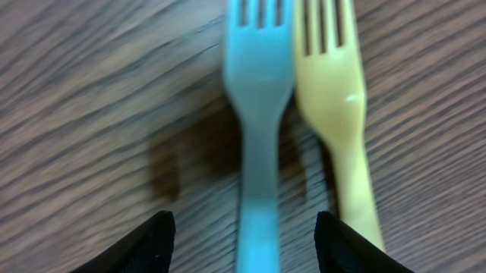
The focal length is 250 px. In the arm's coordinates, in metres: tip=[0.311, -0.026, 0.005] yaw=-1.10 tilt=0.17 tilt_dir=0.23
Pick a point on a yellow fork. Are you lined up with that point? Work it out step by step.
Yellow fork: at (331, 86)
Spot straight below the gripper: (239, 207)
Error right in the image ≈ 0.033 m
Error up in the image ≈ 0.053 m
Image right, in the arm's axes = (cos(yaw), sin(yaw)) = (cos(-1.10), sin(-1.10)) = (0.454, -0.891)
Image up, in the arm's axes = (-sin(yaw), cos(yaw)) = (0.891, 0.454)
Move = error right · image right + error up · image up = 0.033 · (0.454, -0.891) + 0.053 · (0.891, 0.454) = (0.062, -0.005) m
Target = tip + move = (0.311, -0.026) + (0.062, -0.005) = (0.373, -0.031) m
Distance to move = √(0.062² + (-0.005)²) = 0.062 m
Lined up (within 0.02 m)? 0.062 ≥ 0.02, so no
